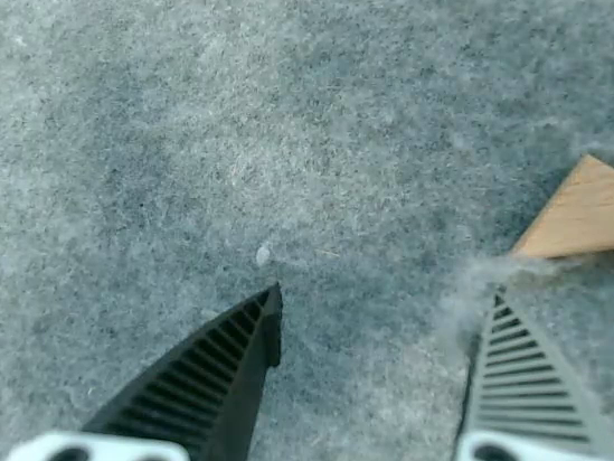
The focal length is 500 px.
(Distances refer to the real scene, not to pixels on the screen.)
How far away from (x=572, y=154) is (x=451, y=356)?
63 mm

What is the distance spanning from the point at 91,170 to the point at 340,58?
0.303 feet

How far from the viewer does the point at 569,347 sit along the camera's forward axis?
13.0cm

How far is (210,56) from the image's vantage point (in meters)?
0.169

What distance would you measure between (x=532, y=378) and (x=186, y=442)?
63 mm

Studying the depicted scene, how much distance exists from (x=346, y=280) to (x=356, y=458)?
4.7cm

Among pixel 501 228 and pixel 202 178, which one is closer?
pixel 501 228

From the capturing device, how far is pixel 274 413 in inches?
5.59

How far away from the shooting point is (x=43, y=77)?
184 millimetres

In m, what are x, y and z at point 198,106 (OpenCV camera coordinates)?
(-0.036, -0.041, 0.167)

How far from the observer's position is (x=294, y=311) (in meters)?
0.146

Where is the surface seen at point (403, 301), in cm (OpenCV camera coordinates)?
(2.6, 1.9, 14.0)

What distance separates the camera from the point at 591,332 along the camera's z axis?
0.424 ft

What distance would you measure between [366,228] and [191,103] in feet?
0.240

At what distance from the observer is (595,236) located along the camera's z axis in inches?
4.92

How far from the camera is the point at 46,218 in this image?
17.3cm

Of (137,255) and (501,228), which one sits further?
(137,255)

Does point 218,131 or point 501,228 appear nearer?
point 501,228

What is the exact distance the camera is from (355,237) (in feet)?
0.479

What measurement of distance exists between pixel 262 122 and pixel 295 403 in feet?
0.279

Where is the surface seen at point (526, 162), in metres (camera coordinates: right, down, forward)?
(0.060, -0.019, 0.140)
